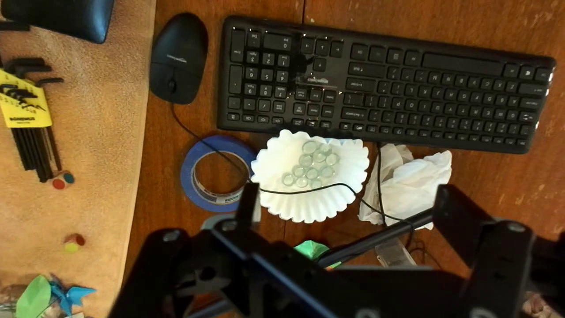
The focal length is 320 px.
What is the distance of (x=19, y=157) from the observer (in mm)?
422

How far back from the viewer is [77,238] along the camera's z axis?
47.1 centimetres

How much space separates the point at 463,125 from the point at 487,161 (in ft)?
0.32

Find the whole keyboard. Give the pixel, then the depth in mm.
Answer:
[423, 90], 428 mm

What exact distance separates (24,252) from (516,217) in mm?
778

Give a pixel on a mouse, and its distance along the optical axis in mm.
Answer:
(178,58), 371 mm

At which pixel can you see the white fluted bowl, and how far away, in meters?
(311, 205), 0.473 meters

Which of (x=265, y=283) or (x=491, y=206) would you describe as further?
(x=491, y=206)

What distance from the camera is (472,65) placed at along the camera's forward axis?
0.42 meters

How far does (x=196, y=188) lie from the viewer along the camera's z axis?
443mm

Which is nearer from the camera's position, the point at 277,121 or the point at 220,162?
the point at 277,121

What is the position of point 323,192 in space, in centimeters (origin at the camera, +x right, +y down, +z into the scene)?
(5.7, 4.8, 47.6)

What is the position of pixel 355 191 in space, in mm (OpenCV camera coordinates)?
(103, 45, 469)

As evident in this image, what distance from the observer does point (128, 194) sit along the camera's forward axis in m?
0.46

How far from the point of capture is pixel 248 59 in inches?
15.33

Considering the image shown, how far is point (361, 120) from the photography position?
435mm

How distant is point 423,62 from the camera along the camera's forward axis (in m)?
0.42

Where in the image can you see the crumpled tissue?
(408, 185)

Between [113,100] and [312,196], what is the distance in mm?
293

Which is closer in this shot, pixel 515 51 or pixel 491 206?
pixel 515 51

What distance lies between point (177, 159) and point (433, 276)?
0.40 metres
